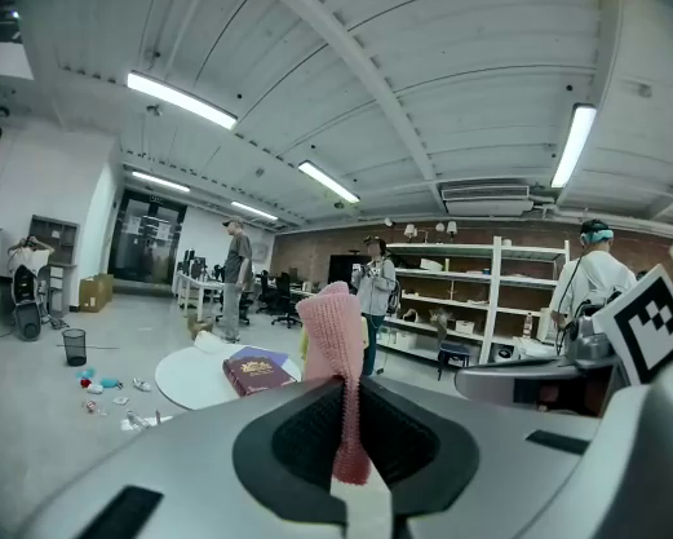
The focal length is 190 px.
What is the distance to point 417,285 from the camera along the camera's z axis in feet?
10.892

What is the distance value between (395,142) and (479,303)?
2.422 meters

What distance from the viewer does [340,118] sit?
197.4cm

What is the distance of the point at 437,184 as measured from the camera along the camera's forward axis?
2.705 metres

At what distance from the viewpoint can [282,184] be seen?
382.2 centimetres

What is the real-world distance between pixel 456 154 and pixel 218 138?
133.21 inches

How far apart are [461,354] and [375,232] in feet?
9.771

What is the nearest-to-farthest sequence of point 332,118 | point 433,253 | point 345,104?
point 345,104 < point 332,118 < point 433,253

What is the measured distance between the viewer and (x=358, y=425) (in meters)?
0.089

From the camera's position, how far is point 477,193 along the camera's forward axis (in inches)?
94.92

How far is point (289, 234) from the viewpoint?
6.094m

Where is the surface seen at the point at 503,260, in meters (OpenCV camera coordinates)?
(2.619, -0.176, 2.491)

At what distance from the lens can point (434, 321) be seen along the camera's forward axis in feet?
8.436

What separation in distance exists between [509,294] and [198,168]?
6.063 m

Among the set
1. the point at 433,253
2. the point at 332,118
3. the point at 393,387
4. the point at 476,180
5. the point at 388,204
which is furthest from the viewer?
the point at 388,204

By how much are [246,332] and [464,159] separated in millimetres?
4160

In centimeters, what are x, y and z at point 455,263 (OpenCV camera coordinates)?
(200.3, -12.7, 297.5)

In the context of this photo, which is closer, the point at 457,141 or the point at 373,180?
the point at 457,141

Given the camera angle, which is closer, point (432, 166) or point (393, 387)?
point (393, 387)

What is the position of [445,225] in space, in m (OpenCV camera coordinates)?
(1.958, -0.820, 3.221)

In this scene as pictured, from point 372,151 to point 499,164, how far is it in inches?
68.99

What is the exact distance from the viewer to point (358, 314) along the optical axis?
0.118 meters

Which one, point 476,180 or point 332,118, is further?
point 476,180
